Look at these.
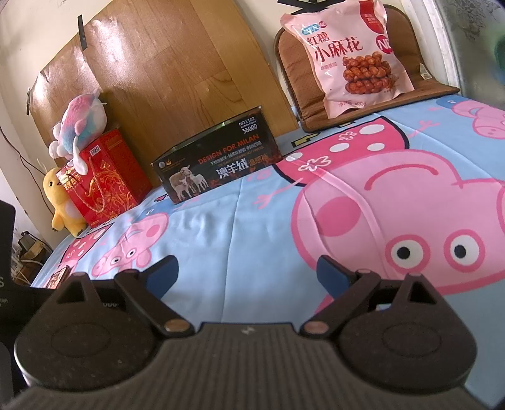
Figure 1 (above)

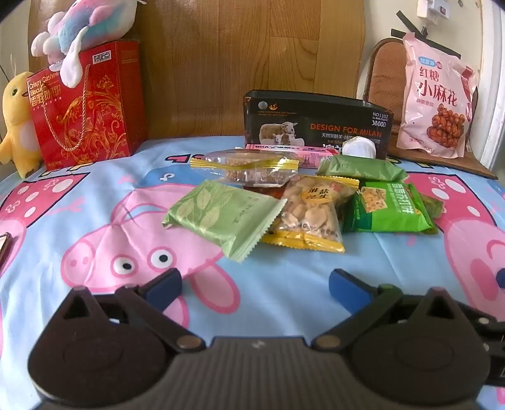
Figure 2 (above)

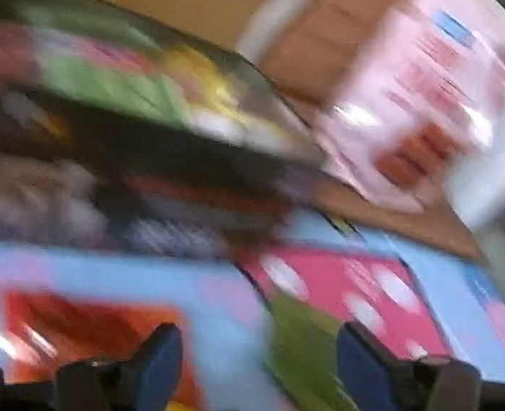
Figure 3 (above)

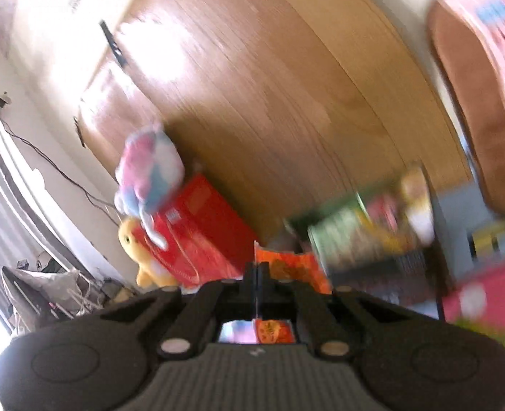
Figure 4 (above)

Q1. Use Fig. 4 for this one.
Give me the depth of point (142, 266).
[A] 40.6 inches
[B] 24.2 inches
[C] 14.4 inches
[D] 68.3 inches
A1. [B] 24.2 inches

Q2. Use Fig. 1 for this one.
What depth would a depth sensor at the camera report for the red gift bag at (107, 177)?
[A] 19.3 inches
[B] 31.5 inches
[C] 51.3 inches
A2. [A] 19.3 inches

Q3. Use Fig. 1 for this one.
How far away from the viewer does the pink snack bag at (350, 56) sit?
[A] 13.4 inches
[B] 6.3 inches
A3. [A] 13.4 inches

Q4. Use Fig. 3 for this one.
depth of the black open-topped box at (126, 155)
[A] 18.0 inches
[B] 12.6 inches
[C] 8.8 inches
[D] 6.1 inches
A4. [C] 8.8 inches

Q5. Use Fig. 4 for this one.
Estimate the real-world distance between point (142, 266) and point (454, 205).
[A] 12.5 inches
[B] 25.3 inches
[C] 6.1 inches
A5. [B] 25.3 inches

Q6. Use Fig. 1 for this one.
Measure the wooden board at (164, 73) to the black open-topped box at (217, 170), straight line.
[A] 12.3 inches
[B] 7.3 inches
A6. [A] 12.3 inches

